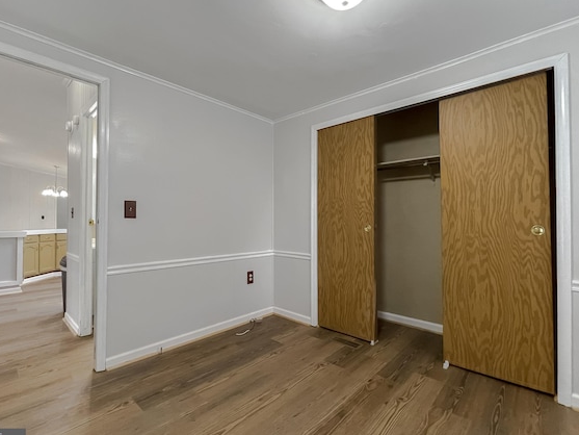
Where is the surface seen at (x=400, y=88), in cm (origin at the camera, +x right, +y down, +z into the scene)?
(93, -109, 239)

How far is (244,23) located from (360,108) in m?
1.37

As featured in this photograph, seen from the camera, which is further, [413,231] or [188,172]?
[413,231]

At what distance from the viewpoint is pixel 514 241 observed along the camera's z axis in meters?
1.94

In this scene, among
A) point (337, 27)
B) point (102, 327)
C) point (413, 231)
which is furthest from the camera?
point (413, 231)

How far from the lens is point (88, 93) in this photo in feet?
8.41

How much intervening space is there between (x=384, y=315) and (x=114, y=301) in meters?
2.67

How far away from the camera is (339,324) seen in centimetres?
281

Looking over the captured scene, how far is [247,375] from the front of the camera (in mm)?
2065

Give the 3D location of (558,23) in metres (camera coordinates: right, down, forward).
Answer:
(1.61, -1.17, 1.73)

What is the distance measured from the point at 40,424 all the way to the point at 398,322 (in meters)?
2.99

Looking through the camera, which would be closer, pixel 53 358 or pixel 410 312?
pixel 53 358

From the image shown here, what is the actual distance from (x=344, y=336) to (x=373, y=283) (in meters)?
0.61

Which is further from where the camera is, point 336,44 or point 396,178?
point 396,178

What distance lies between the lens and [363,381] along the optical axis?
202cm

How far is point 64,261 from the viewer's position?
3.21 metres

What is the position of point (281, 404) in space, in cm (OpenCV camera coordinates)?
(-5, 113, 176)

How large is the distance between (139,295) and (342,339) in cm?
181

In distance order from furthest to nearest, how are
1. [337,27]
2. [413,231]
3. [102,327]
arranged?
[413,231] → [102,327] → [337,27]

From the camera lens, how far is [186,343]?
2515mm

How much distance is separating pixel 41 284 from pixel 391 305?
5.51 meters

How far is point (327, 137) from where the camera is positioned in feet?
9.40

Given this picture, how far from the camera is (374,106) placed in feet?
8.35
